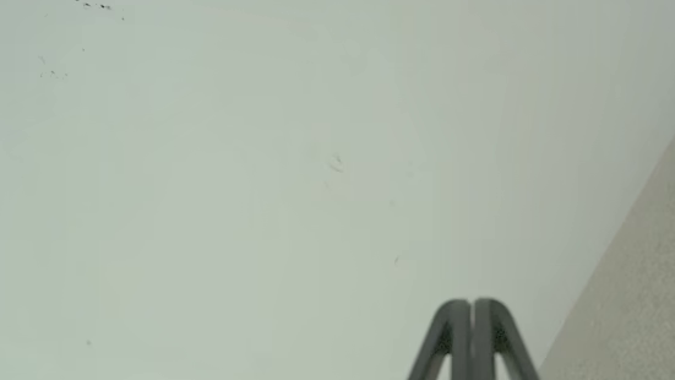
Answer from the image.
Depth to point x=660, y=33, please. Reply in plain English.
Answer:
The estimated depth of point x=660, y=33 from the camera is 52.1 cm.
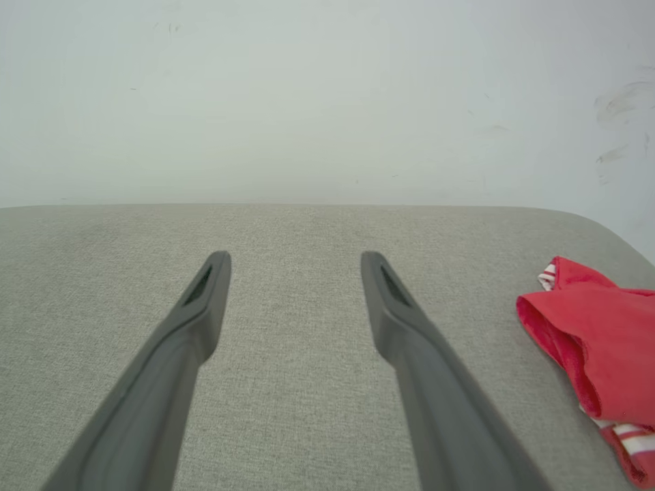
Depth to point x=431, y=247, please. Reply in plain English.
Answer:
The estimated depth of point x=431, y=247 from the camera is 41.0 cm.
